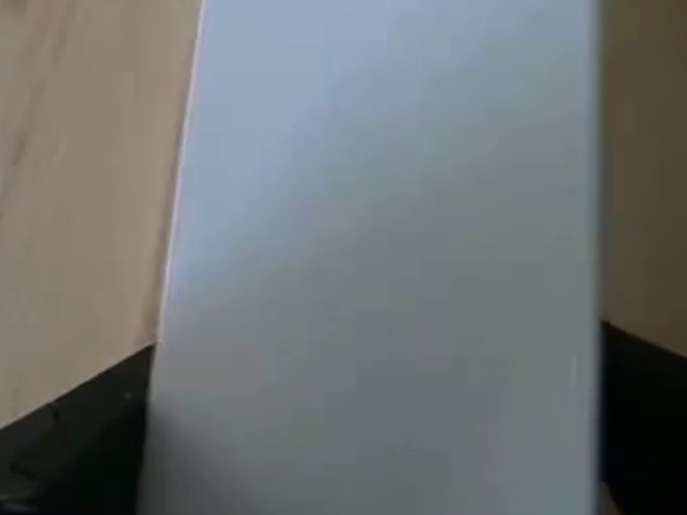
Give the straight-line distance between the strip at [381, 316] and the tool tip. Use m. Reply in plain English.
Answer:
It's 0.032 m.
